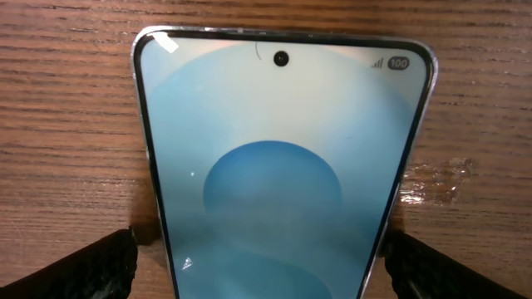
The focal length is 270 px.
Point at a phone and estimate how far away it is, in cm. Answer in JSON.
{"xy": [281, 111], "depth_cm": 6.7}
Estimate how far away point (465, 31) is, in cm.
6.6
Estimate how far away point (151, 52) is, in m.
0.062
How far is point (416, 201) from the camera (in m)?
0.089
